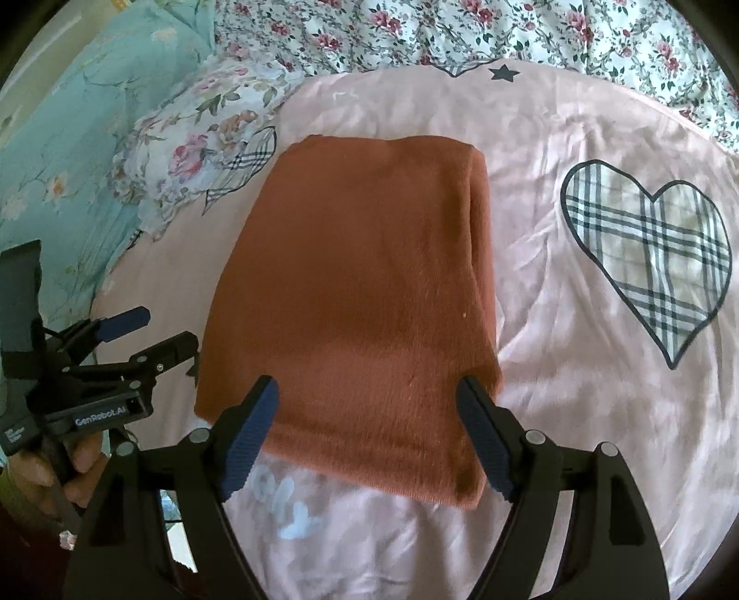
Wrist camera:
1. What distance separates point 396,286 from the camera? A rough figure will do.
From where the picture was taken, point 396,286 is about 184 mm away.
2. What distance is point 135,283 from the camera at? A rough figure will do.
The distance from the camera to point 135,283 is 399 mm.
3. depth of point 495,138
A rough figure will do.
The distance from the camera to point 495,138 is 238 mm.
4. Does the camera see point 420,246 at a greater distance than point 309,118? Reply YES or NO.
NO
